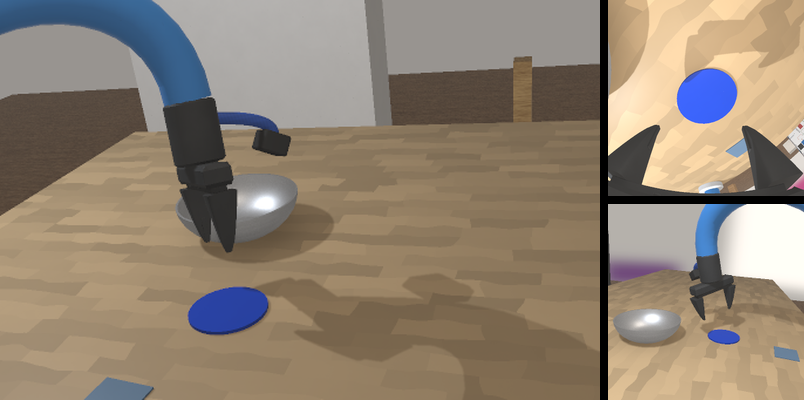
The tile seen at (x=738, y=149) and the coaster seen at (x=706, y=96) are 7 inches apart.
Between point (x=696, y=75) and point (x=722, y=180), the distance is 15 inches.
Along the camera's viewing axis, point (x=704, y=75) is 6 inches out.
